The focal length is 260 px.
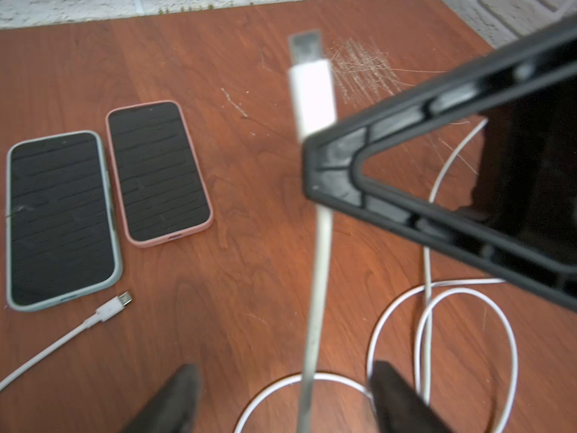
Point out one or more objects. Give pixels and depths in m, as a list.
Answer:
- pink case [157, 172]: 0.244 m
- grey-green case [61, 219]: 0.210 m

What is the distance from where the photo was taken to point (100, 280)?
0.195 metres

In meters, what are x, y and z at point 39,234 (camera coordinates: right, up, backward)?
(-0.198, -0.014, -0.203)

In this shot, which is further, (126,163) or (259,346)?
(126,163)

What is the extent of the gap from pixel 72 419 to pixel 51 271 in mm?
97

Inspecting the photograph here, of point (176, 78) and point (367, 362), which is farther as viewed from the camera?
point (176, 78)

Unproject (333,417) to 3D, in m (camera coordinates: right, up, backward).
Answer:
(0.033, -0.137, -0.184)

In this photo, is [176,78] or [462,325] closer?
[462,325]

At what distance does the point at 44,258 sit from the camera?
19.6 centimetres

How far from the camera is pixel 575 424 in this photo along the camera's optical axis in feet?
0.676

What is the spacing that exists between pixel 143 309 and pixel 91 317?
0.035 metres

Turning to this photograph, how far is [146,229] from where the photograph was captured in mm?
218

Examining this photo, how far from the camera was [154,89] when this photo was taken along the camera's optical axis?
296 millimetres

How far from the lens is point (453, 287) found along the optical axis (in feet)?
0.792

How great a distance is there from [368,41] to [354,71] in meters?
0.082

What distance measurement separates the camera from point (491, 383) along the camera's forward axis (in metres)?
0.210

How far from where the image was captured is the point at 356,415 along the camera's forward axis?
0.186 meters

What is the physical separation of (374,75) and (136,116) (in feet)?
1.020
